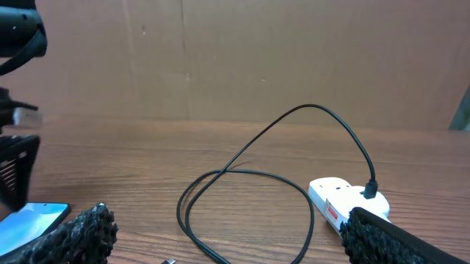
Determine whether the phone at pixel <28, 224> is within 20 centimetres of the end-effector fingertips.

no

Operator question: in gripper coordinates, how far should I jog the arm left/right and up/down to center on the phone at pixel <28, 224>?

left: 27.2 centimetres; down: 17.1 centimetres

